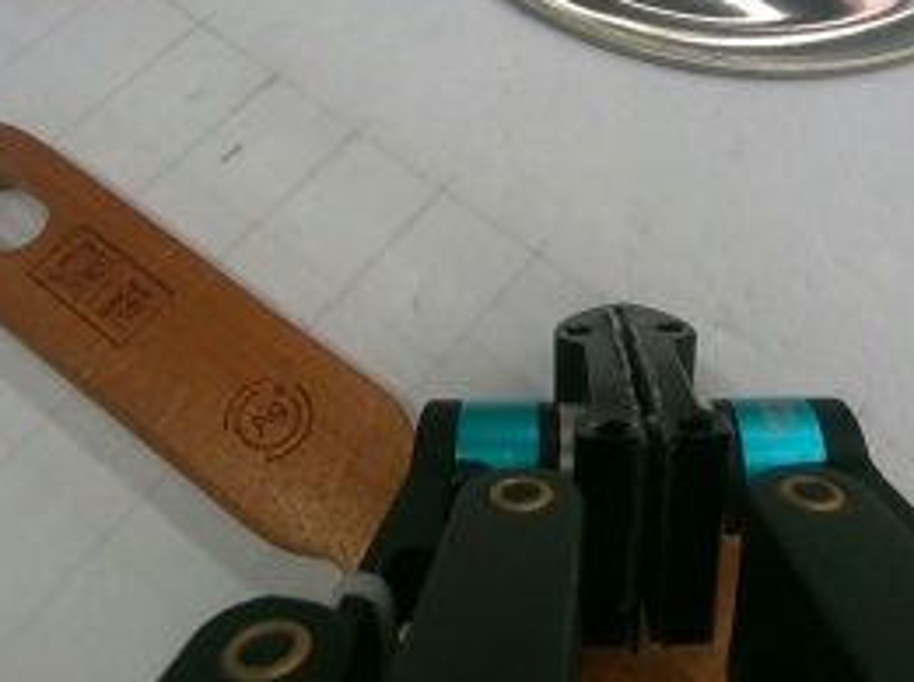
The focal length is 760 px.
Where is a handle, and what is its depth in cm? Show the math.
Location: (274, 424)
Endpoints: (97, 400), (200, 259)
Size in pixels = sqrt((200 - 97)^2 + (400 - 259)^2) = 175 px
Actual size ≈ 2.5 cm
Depth = focal length * actual size / size in pixels = 760 * 2.5 / 175 = 10.9 cm
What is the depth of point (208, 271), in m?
0.115
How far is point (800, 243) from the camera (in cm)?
12.7
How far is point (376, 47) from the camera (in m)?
0.140
